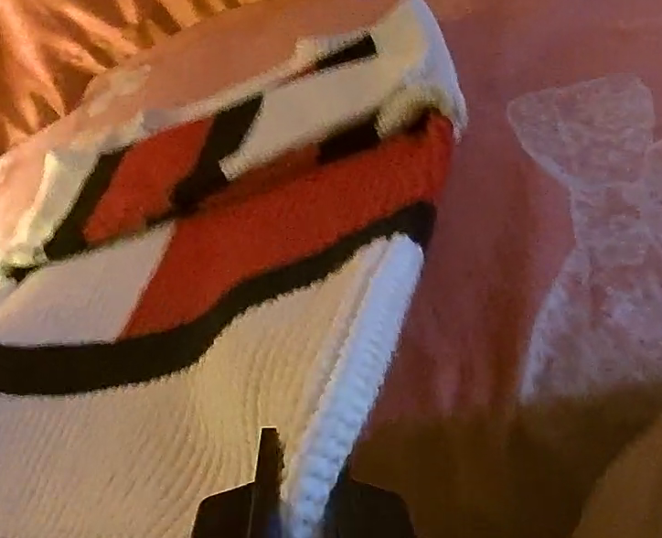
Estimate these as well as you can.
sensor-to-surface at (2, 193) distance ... 26.6 inches.
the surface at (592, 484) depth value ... 8.3 inches.
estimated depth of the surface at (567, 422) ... 9.1 inches.
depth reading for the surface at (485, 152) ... 14.6 inches.
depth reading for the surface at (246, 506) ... 3.7 inches.
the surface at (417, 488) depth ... 9.5 inches.
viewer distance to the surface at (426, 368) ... 11.0 inches.
